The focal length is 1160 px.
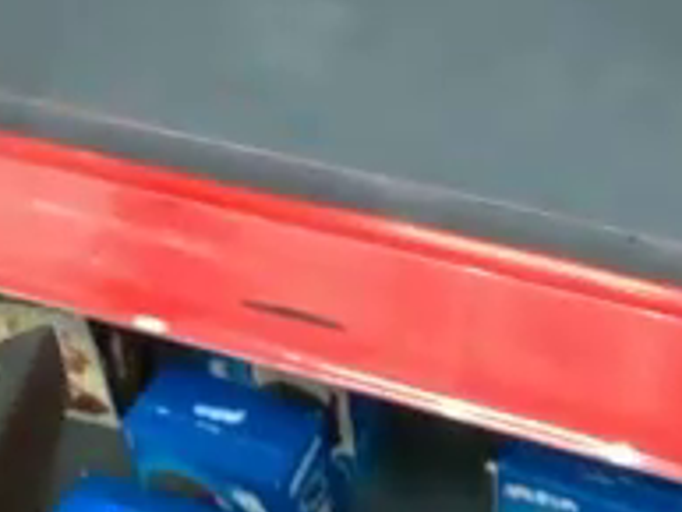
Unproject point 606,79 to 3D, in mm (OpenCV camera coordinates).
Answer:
(71, -47, 319)

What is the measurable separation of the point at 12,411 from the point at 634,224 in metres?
0.20

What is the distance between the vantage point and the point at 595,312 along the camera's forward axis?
27.5 centimetres

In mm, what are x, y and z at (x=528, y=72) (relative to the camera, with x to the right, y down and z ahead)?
(51, -49, 324)

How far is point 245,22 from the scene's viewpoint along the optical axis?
1.146 ft

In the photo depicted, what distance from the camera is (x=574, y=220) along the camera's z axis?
28.3cm

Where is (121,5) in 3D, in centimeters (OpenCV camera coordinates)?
(-6.4, -7.2, 36.2)

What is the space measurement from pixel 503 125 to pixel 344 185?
4.5cm

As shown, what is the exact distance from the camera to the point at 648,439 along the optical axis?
0.926ft

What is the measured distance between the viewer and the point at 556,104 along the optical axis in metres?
0.31

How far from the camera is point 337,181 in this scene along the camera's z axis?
11.92 inches

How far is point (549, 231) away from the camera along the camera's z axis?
0.29m

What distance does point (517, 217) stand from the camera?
0.943 ft

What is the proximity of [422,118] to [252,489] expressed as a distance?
0.940 feet

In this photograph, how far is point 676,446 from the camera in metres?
0.28

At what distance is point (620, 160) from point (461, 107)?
0.149 ft
